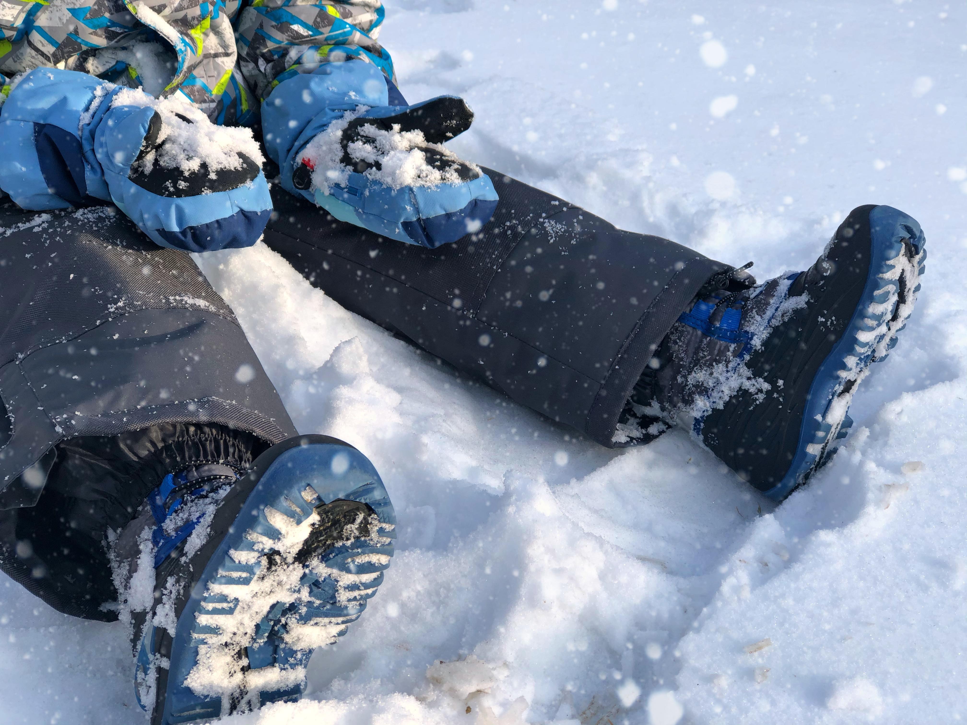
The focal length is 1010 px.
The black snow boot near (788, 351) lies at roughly 26.4 inches from the camera.
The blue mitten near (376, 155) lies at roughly 28.1 inches from the camera.
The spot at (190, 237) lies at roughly 24.5 inches from the camera.
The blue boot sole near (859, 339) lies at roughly 25.3 inches from the camera.
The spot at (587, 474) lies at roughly 28.3 inches from the camera.
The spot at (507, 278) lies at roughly 28.5 inches from the camera.
